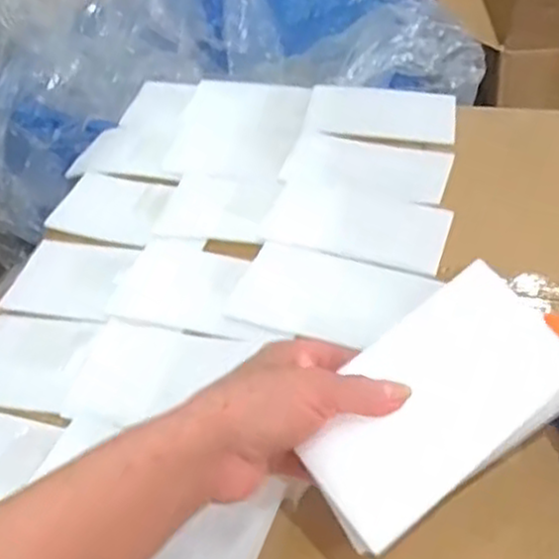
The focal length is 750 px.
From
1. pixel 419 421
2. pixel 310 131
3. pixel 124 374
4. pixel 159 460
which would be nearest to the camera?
pixel 159 460

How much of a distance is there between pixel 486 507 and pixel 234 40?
43.19 inches

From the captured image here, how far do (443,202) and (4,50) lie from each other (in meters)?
0.818

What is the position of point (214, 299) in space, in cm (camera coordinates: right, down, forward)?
(-4.7, 1.4, 55.0)

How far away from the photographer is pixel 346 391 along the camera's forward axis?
36.3 cm

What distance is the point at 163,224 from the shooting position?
2.083 ft

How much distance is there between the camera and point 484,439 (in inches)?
14.62

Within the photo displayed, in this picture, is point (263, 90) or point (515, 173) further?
point (263, 90)

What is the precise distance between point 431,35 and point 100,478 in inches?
36.69

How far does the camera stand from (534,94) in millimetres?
1334

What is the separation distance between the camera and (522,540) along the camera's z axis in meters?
0.400

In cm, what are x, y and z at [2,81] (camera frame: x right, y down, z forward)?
(-40.8, -29.2, 111.5)

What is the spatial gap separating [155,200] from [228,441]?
1.206 ft

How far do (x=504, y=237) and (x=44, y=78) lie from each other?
793 mm

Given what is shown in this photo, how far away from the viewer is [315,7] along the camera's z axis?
1.331 m

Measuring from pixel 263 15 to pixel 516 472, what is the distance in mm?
1097

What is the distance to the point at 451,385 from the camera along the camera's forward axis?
1.254 feet

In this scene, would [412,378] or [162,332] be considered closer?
[412,378]

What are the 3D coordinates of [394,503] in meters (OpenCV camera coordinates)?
(0.055, 0.107, 0.362)

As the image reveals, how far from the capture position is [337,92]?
759 mm

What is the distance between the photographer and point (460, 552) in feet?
1.317

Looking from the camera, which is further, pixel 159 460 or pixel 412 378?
pixel 412 378

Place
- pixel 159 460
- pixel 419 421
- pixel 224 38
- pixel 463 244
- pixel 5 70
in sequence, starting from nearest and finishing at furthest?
1. pixel 159 460
2. pixel 419 421
3. pixel 463 244
4. pixel 5 70
5. pixel 224 38
